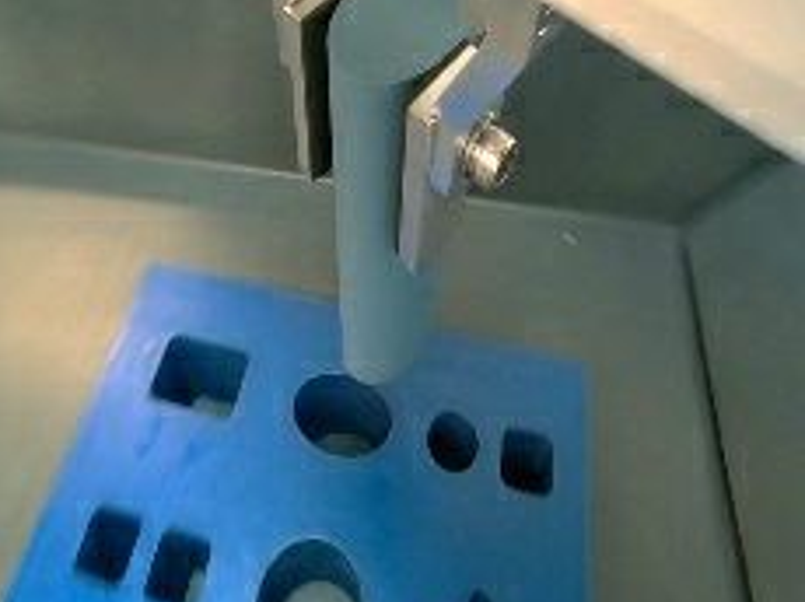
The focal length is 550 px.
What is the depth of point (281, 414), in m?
0.26
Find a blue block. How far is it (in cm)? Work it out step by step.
Pixel: (225, 460)
Edge pixels: (47, 509), (586, 509)
Apparent size = 586 - 47 = 539 px
Actual size ≈ 23.4 cm
Depth = focal length · actual size / apparent size = 550 · 23.4 / 539 = 23.9 cm
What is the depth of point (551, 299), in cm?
34.3
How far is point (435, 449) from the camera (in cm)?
26.9
